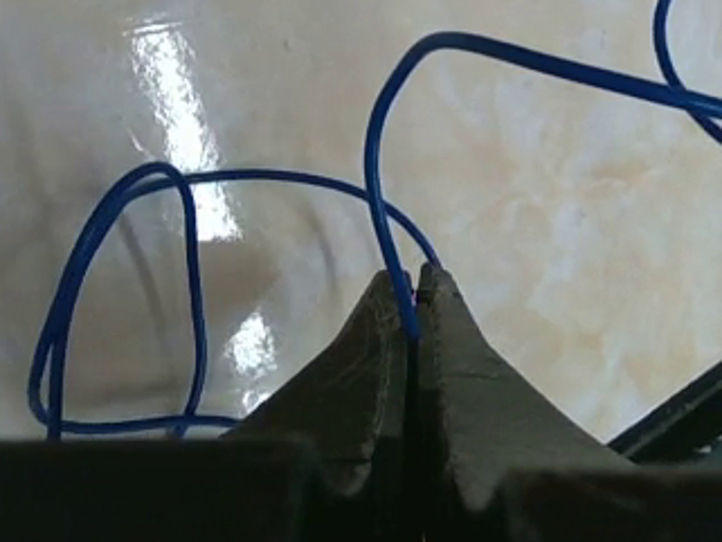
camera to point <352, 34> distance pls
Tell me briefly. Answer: Looks like 17 centimetres.
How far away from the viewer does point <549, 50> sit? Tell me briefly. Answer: Its depth is about 20 centimetres.
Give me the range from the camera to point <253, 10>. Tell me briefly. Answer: 16 centimetres or so.
